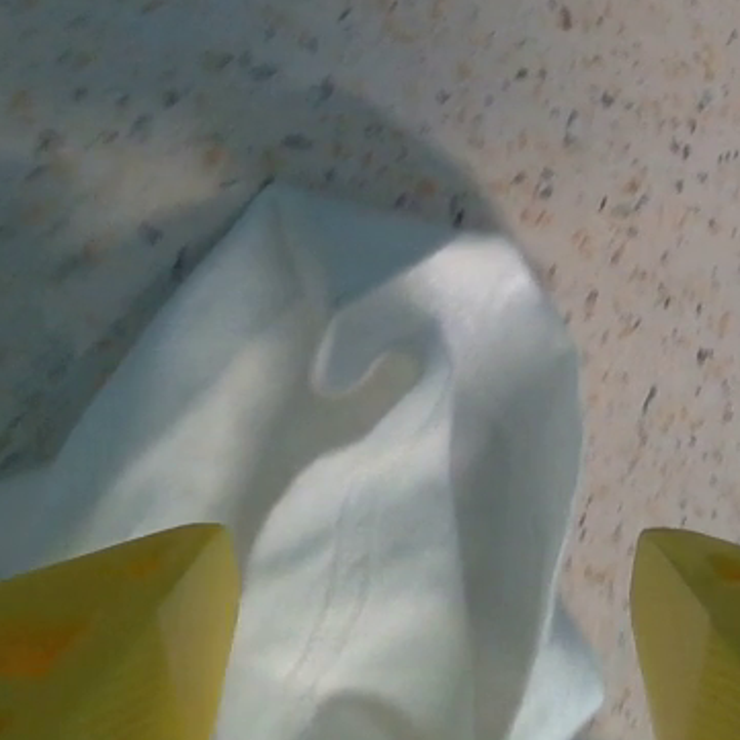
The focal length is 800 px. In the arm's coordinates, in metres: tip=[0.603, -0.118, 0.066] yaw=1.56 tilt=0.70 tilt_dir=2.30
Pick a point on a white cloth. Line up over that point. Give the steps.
White cloth: pixel (351, 392)
Where the gripper would land: (288, 473)
Gap right in the picture ≈ 0.012 m
Gap up in the picture ≈ 0.013 m
Picture right, in the arm's axes = (cos(yaw), sin(yaw)) = (cos(1.56), sin(1.56)) = (0.011, 1.000)
Picture up, in the arm's axes = (-sin(yaw), cos(yaw)) = (-1.000, 0.011)
Move = gap right × picture right + gap up × picture up = 0.012 × (0.011, 1.000) + 0.013 × (-1.000, 0.011) = (-0.013, 0.012) m
New position = tip + move = (0.603, -0.118) + (-0.013, 0.012) = (0.590, -0.106) m
Length of the move = √((-0.013)² + 0.012²) = 0.018 m
Already lined up (within 0.02 m)? 0.018 < 0.02, so yes
